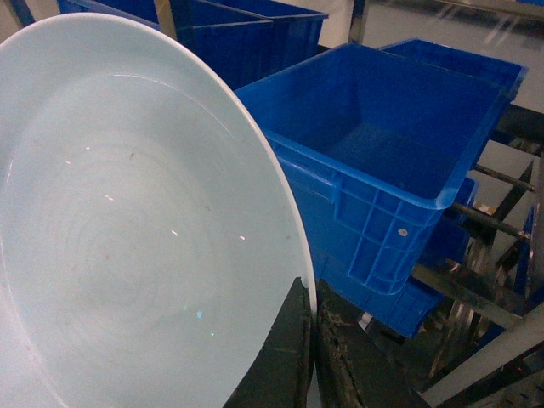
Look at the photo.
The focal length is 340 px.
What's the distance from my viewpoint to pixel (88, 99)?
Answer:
127 mm from the camera.
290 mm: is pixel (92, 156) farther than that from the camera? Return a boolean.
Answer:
False
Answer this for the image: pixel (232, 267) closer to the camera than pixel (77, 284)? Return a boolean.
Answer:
True
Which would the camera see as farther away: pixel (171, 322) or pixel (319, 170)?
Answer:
The more distant is pixel (319, 170).
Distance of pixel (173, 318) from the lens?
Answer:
Somewhere near 128 mm.
